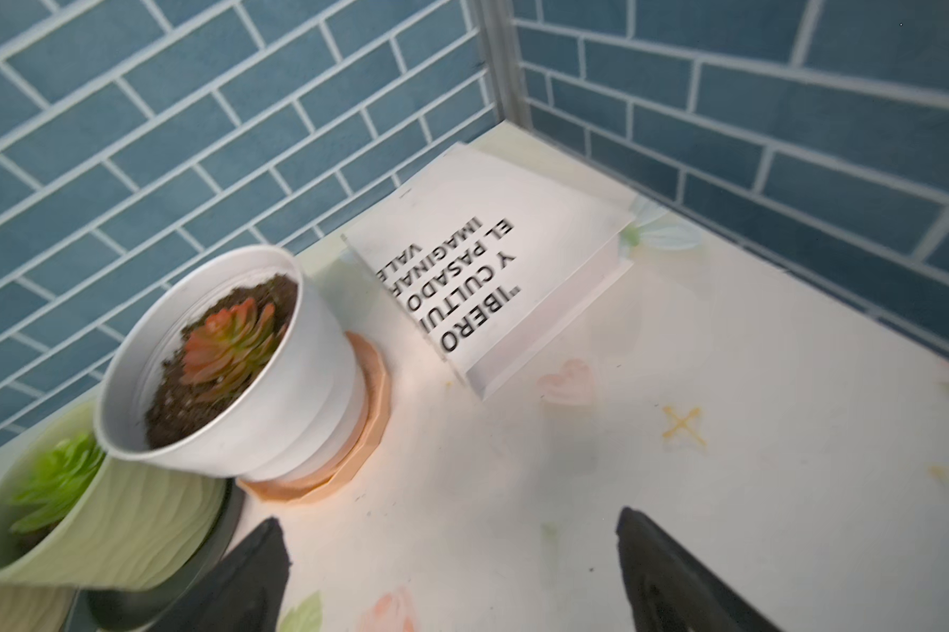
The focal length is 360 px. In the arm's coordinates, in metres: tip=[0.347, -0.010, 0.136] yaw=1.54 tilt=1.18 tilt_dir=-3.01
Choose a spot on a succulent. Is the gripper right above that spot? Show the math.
Succulent: at (233, 344)
Where the gripper would land: (536, 587)
Offset right in the picture ≈ -0.145 m
Offset up in the picture ≈ 0.107 m
Picture right, in the arm's axes = (cos(yaw), sin(yaw)) = (cos(1.54), sin(1.54)) = (0.031, 1.000)
Picture up, in the arm's axes = (-sin(yaw), cos(yaw)) = (-1.000, 0.031)
Move = offset right · picture right + offset up · picture up = -0.145 · (0.031, 1.000) + 0.107 · (-1.000, 0.031) = (-0.111, -0.142) m
Goal = tip + move = (0.347, -0.010) + (-0.111, -0.142) = (0.236, -0.152) m
Distance to move = √((-0.111)² + (-0.142)²) = 0.180 m
Lined up (within 0.02 m)? 0.180 ≥ 0.02, so no
